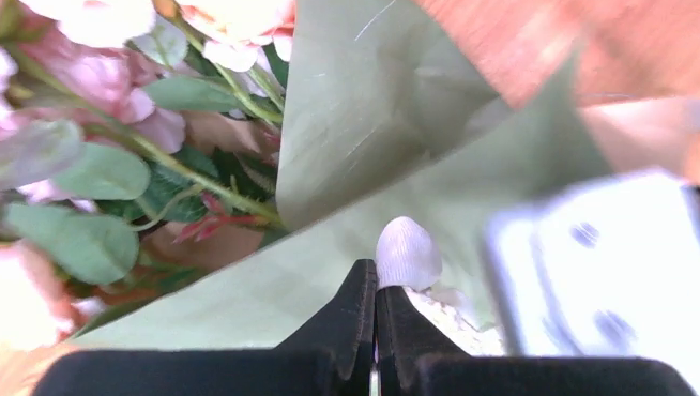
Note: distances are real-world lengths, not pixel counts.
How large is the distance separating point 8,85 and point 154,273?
0.10 meters

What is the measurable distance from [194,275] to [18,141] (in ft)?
0.34

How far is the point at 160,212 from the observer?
0.694ft

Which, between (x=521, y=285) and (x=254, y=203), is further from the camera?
(x=254, y=203)

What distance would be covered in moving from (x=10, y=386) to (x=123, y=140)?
218mm

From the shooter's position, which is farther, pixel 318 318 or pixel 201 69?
pixel 201 69

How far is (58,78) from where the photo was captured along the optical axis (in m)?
0.19

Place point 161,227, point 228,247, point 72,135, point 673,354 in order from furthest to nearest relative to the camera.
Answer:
point 228,247 → point 161,227 → point 72,135 → point 673,354

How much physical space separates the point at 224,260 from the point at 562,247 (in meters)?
0.20

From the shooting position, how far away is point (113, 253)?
21.7 centimetres

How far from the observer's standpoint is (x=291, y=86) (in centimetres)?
18.2

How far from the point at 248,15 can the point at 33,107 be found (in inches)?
3.46

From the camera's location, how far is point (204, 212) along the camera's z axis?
232mm

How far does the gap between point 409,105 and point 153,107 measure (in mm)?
120

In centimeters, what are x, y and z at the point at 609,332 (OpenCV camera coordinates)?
(5.4, 2.8, 9.1)

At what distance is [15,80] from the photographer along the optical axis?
0.590 ft

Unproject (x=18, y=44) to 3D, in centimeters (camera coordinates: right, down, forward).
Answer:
(-12.6, -5.8, 18.4)

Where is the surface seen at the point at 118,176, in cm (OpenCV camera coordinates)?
(-9.5, -0.9, 19.5)

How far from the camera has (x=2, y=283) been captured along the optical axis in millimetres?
210

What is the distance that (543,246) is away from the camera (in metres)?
0.10

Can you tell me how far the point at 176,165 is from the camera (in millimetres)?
212

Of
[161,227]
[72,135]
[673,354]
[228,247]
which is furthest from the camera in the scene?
[228,247]
